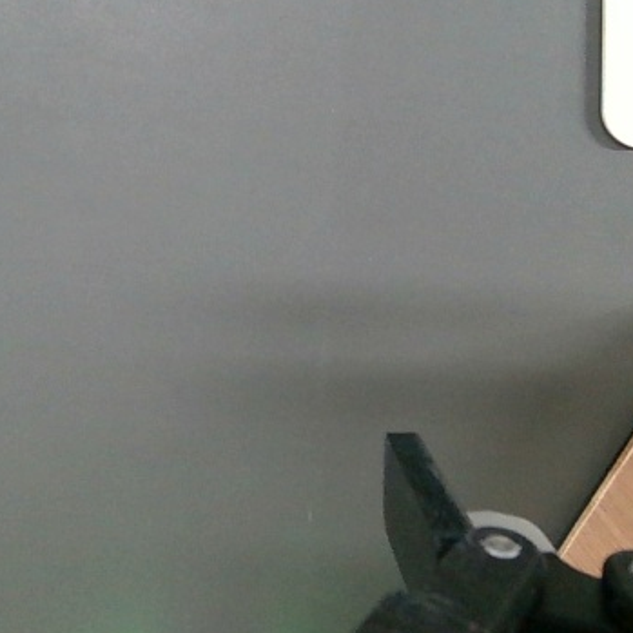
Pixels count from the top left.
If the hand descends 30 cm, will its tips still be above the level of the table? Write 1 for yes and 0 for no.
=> 1.
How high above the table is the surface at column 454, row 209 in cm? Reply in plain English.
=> Its height is 0.0 cm.
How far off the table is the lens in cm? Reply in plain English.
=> The camera is at 59.0 cm.
